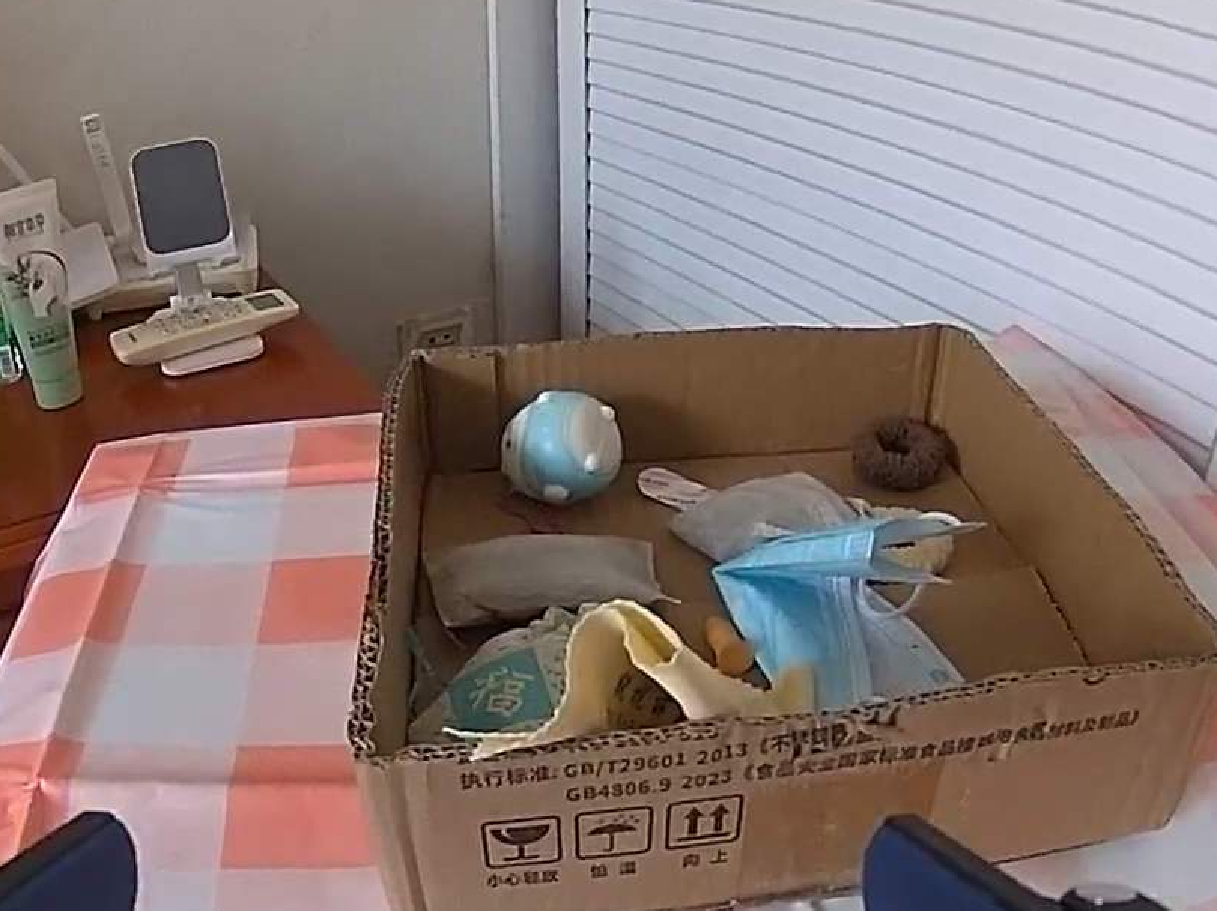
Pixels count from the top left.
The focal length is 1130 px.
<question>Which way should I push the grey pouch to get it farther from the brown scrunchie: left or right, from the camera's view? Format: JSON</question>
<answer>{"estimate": "left"}</answer>
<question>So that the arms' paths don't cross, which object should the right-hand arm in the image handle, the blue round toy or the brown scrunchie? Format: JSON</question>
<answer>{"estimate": "the brown scrunchie"}</answer>
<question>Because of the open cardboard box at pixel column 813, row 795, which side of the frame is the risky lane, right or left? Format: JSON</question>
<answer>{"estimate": "right"}</answer>
